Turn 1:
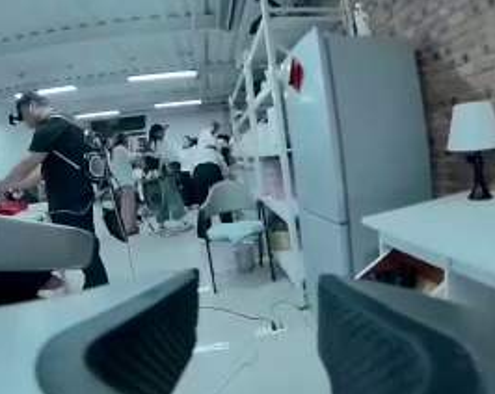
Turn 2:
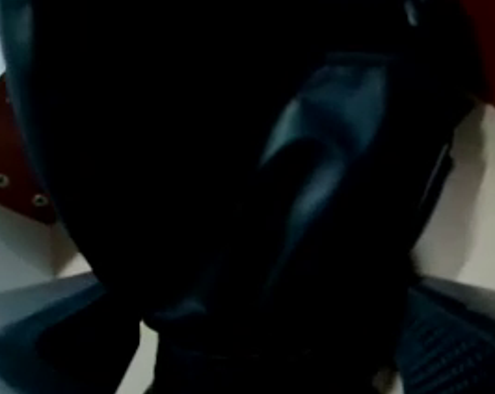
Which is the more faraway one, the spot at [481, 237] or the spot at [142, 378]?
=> the spot at [142, 378]
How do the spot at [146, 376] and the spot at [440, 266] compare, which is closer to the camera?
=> the spot at [440, 266]
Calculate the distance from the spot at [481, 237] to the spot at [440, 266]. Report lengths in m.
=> 0.02 metres
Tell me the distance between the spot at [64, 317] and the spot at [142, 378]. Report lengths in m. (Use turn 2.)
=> 0.07 metres
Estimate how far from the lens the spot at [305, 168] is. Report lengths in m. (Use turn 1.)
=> 1.40 metres
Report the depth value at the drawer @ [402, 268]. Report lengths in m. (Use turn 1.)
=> 0.88 metres
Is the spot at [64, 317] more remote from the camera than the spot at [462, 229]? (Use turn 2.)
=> no
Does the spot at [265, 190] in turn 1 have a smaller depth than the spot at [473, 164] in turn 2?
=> no
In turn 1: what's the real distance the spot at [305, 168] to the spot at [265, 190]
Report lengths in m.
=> 1.14 metres
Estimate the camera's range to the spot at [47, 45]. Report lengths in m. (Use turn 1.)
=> 2.95 metres
